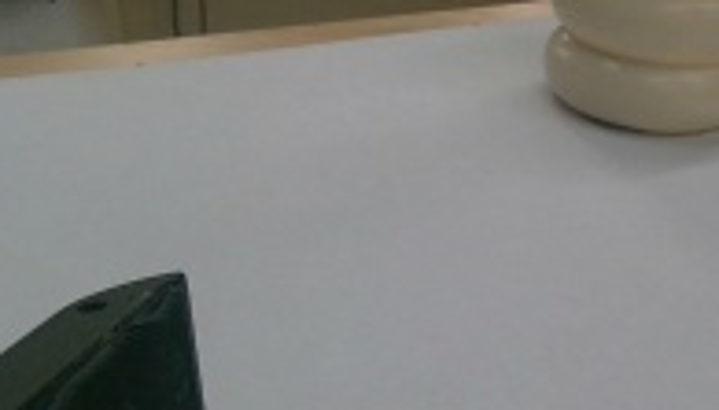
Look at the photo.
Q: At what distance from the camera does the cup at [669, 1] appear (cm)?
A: 33.2 centimeters or so.
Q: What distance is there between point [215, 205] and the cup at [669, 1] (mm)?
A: Best guess: 203 millimeters.
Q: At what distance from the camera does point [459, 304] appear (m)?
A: About 0.249 meters from the camera.
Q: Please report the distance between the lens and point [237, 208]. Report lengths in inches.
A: Point [237, 208] sits about 12.0 inches away.
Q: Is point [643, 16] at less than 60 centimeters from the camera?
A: Yes
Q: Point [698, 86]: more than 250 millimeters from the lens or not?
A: Yes
